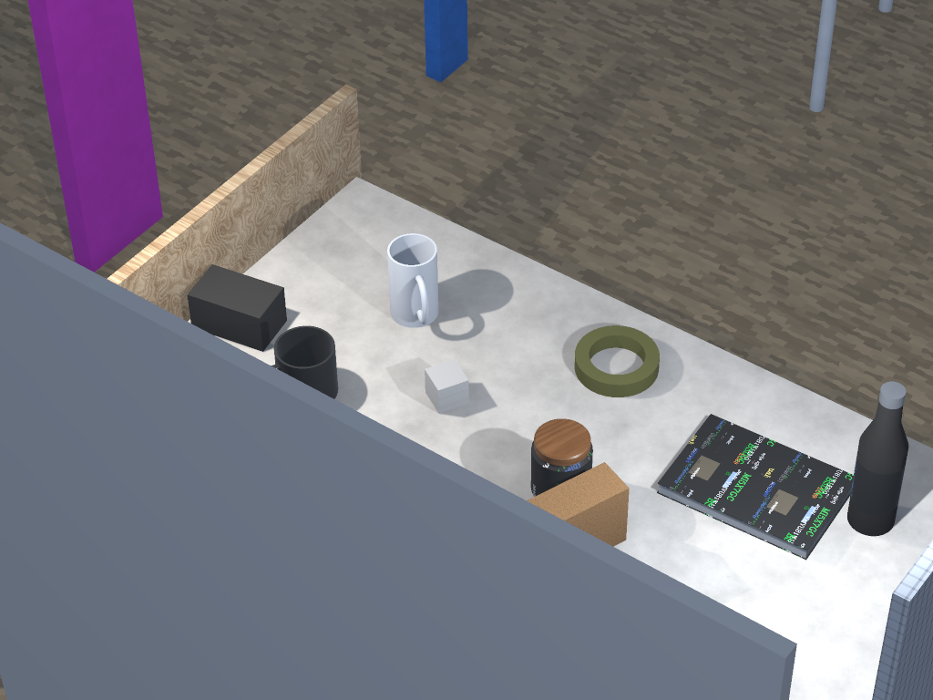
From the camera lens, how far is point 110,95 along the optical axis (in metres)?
3.959

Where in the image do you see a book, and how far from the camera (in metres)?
(757, 486), 2.842 metres

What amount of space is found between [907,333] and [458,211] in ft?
2.875

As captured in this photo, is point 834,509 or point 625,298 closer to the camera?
point 834,509

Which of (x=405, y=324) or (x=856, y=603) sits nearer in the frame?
(x=856, y=603)

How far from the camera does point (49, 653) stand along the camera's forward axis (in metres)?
2.953

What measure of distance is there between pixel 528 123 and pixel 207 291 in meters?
1.522

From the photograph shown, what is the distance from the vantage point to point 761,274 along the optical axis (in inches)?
162.20

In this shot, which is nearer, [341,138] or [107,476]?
[107,476]

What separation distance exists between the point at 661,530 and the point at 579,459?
0.470 feet

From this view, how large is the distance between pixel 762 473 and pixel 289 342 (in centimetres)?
64.9

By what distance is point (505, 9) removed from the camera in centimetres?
472.0

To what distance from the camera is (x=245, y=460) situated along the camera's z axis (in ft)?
7.682

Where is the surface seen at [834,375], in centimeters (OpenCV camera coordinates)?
(64.8, 4.4, 393.2)

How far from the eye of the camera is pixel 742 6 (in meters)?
4.717

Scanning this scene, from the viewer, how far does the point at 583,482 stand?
274.2 cm

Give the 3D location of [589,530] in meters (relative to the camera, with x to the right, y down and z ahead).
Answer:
(0.152, 0.222, 2.744)

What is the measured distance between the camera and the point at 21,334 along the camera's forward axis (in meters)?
2.478

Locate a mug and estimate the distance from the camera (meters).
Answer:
[308, 357], 3.010 meters
